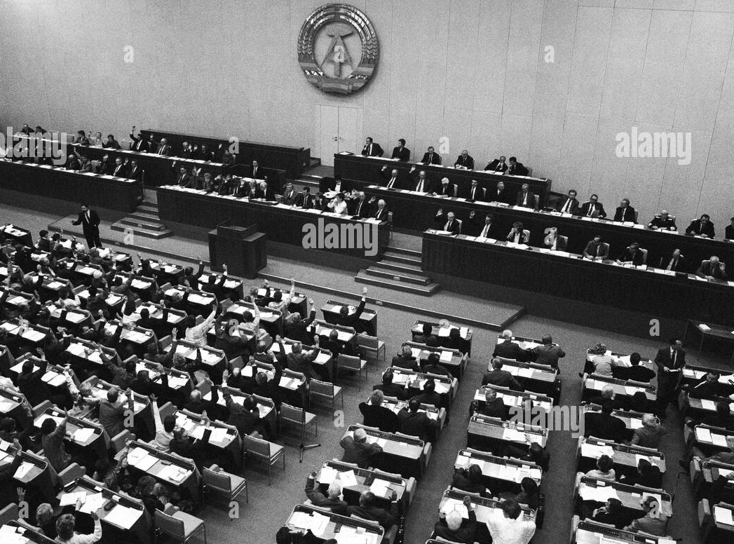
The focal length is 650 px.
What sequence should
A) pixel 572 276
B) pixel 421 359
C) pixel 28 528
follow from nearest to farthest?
pixel 28 528 < pixel 421 359 < pixel 572 276

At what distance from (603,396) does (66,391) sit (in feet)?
25.9

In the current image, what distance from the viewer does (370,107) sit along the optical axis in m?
19.7

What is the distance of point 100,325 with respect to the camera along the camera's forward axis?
11.2 meters

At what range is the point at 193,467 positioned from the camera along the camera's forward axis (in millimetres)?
7924

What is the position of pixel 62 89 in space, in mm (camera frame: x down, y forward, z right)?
(-6986, 24227, -11639)

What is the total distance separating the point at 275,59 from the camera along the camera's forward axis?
2048cm

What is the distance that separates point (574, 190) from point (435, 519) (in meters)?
10.9

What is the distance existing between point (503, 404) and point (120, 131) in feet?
64.4

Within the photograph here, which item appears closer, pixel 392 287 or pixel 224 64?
pixel 392 287

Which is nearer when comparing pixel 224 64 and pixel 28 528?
pixel 28 528

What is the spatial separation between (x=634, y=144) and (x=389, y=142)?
688cm

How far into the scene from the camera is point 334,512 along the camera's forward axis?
23.9 ft

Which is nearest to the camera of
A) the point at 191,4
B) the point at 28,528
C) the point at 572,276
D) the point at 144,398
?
the point at 28,528

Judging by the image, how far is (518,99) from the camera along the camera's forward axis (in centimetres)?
1780

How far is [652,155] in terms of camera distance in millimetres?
16700

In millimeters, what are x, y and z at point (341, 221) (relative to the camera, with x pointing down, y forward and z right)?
(-1251, 16109, -636)

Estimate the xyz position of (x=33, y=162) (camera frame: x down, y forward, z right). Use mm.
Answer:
(-3680, 21345, -11264)

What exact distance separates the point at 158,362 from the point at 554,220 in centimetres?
945

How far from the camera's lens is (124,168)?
68.0ft

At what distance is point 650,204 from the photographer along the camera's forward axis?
17084mm

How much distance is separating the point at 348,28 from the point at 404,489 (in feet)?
49.3
